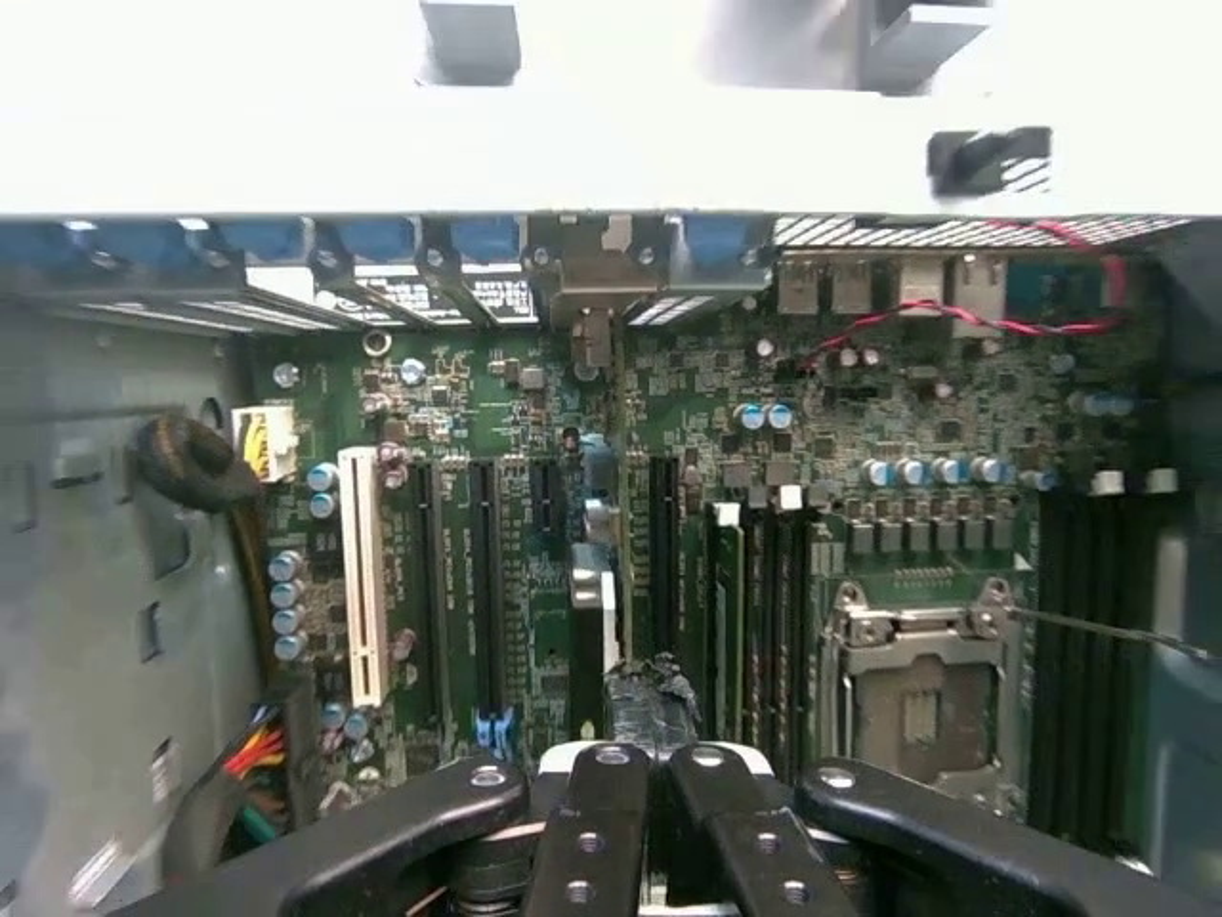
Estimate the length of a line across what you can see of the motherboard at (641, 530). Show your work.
True span ≈ 27.3 cm
Opposite edges: (270, 527), (1038, 534)
Apparent span = √((1038 − 270)² + (534 − 527)²) = 768 px
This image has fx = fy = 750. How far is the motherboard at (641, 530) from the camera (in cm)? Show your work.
Distance from the camera = focal length × true span / apparent span = 750 × 27.3 / 768 = 26.7 cm
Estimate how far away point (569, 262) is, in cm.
14.6
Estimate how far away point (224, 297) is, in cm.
14.8
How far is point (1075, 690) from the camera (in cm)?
28.0
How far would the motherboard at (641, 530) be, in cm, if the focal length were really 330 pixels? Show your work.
Distance from the camera = focal length × true span / apparent span = 330 × 27.3 / 768 = 11.7 cm
